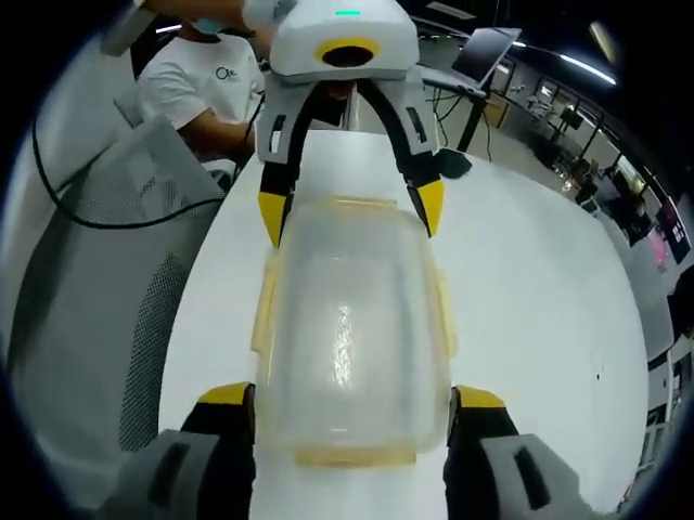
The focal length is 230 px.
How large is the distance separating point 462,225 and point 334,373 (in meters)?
0.253

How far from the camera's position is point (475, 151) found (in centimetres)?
198.4

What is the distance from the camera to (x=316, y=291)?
0.614 ft

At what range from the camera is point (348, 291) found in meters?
0.189

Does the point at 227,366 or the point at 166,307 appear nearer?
the point at 227,366

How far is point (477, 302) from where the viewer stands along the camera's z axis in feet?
0.729

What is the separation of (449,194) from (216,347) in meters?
0.367

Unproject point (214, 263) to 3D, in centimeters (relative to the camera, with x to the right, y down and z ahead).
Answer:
(-14.7, -1.3, 22.0)

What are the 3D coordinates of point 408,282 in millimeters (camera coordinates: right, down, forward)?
(52, 6, 195)

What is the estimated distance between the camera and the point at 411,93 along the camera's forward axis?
0.109 meters

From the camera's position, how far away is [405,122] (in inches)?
4.79

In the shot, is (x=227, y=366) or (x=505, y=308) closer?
(x=227, y=366)

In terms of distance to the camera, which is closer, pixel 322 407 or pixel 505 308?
pixel 322 407

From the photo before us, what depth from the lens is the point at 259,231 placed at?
0.247 metres

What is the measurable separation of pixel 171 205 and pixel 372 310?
271 millimetres

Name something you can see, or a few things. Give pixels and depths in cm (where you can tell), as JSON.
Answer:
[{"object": "person", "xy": [211, 81]}, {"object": "container", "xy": [349, 314], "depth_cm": 17.8}]

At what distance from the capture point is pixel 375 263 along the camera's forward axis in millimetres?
202

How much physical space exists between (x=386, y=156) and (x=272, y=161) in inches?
11.16
